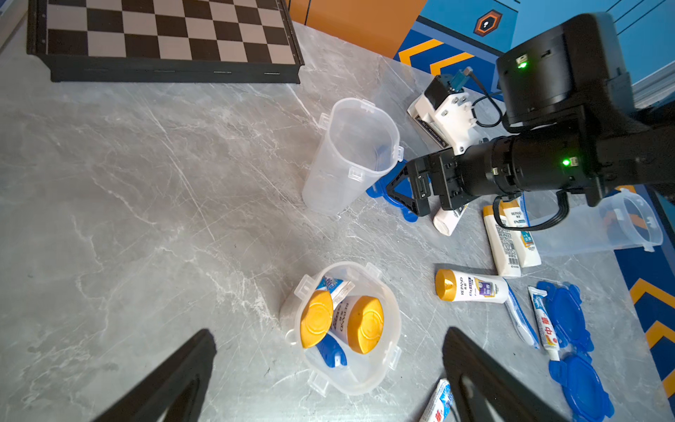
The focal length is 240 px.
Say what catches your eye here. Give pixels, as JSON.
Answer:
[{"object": "clear cup", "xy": [368, 384]}]

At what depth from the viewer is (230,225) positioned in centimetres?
29.7

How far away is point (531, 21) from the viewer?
1.497 feet

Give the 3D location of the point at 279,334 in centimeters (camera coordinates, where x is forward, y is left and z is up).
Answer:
(27.5, 5.9, -13.9)

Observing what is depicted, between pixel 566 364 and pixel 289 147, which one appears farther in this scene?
pixel 566 364

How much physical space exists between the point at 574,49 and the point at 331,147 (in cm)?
19.5

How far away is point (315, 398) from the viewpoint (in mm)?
266

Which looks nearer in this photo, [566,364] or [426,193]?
[426,193]

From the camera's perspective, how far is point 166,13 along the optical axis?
1.055ft

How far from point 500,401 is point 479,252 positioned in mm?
405

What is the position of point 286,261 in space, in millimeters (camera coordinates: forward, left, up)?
(304, 56, -65)

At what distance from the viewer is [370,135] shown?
0.264 metres

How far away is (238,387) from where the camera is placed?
248mm

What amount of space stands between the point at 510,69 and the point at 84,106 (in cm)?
46.3

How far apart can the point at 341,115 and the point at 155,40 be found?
26.9 centimetres

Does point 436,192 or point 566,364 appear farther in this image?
point 566,364

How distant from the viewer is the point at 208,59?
32.0cm

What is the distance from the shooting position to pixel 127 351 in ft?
0.753
